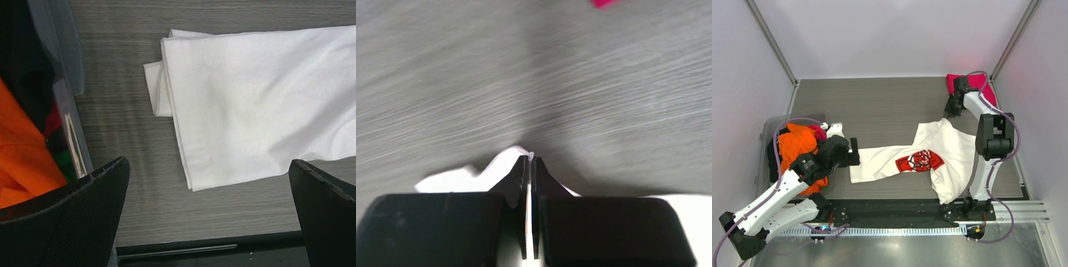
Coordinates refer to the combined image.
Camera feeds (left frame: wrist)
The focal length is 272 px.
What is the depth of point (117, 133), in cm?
28.6
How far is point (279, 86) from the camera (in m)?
0.308
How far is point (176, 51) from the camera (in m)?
0.274
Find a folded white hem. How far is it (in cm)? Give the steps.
Pixel: (273, 103)
Endpoints: (293, 30), (324, 160)
Apparent size = √((324 - 293)² + (160 - 30)²) = 134 px
Actual size ≈ 14.9 cm
Depth = focal length × actual size / apparent size = 272 × 14.9 / 134 = 30.2 cm
